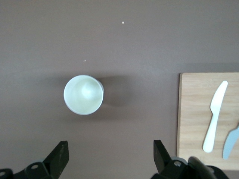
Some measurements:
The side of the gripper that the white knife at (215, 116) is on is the right.
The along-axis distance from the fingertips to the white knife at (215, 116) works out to 0.17 m.
